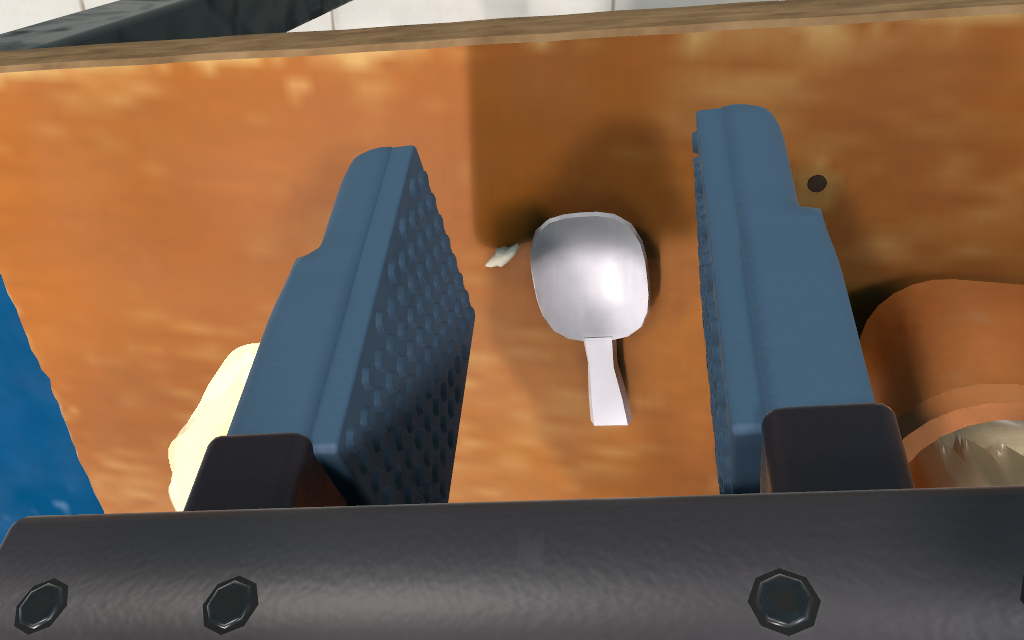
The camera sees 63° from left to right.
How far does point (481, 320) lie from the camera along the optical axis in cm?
16.6

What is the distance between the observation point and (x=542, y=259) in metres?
0.152

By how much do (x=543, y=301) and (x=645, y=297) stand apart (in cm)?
1.9

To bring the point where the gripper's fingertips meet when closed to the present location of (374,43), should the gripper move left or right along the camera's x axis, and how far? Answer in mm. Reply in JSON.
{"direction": "left", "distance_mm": 33}

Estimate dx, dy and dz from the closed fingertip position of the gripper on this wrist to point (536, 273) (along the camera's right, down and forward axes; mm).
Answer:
(-5, 6, 22)

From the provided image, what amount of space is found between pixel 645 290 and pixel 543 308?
0.019 m

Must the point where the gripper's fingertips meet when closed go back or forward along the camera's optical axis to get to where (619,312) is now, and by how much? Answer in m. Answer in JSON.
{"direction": "forward", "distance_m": 0.027}

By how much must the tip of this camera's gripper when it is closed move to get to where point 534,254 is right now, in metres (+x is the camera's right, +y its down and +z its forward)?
(-0.005, 0.003, 0.020)

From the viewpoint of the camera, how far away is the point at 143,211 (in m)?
0.168

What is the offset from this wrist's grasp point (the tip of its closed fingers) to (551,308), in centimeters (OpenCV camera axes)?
(-0.2, 1.2, 2.7)

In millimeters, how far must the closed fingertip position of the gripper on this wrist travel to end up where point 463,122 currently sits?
31

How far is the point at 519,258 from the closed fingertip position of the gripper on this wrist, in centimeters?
2.8

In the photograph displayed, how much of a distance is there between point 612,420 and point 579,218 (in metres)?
0.046

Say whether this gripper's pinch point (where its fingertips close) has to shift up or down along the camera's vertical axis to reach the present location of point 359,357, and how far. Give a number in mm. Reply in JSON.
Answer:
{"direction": "down", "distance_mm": 19}

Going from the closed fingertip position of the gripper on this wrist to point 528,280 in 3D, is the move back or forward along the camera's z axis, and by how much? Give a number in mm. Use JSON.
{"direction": "forward", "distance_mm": 29}

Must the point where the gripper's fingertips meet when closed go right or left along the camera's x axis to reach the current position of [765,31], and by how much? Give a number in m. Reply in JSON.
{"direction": "right", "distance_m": 0.030}

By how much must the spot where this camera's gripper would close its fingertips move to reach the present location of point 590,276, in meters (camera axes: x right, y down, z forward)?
(0.005, 0.006, 0.025)

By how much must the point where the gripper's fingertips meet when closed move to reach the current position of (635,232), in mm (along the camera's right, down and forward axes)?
(12, -1, 14)

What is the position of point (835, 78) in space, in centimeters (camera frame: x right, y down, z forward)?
(5.0, -3.8, 13.1)

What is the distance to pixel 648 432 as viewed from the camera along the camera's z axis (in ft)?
0.562
